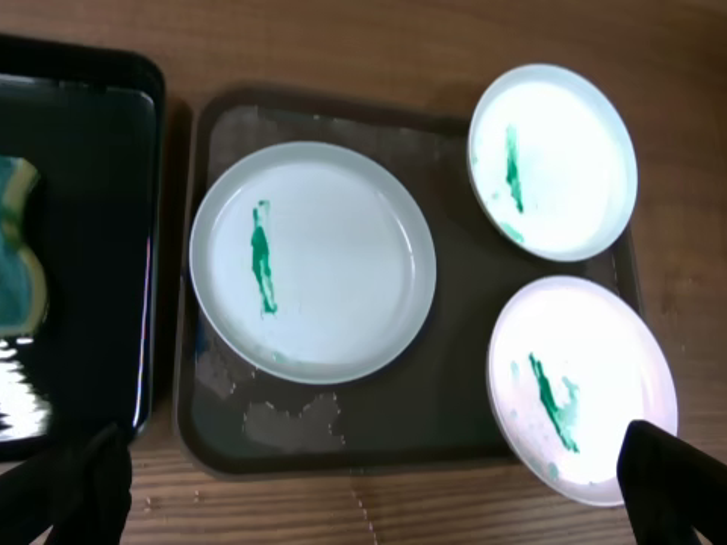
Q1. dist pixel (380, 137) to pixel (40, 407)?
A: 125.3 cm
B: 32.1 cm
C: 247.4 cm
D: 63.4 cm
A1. B: 32.1 cm

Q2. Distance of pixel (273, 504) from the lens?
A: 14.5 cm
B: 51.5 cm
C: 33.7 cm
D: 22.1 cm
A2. C: 33.7 cm

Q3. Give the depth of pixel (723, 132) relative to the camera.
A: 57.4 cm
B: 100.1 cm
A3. A: 57.4 cm

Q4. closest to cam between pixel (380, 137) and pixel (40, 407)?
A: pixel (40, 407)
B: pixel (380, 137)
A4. A: pixel (40, 407)

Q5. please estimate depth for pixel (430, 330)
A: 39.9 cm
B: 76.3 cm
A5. A: 39.9 cm

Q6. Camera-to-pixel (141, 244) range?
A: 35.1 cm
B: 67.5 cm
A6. A: 35.1 cm

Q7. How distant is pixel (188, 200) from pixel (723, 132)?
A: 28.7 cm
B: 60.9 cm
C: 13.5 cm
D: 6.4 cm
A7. B: 60.9 cm

